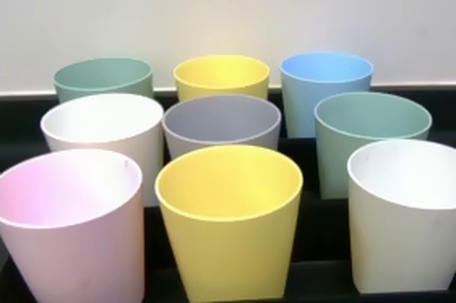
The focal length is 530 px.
Trimming a strip off just one side edge, which side, left or right, would you crop to cut out the pink cup @ <64, 198> but keep the yellow cup @ <229, 183>? Answer: left
Passing an item from the spot of the yellow cup @ <229, 183> to the spot of the pink cup @ <64, 198>, which image direction does it move: left or right? Answer: left
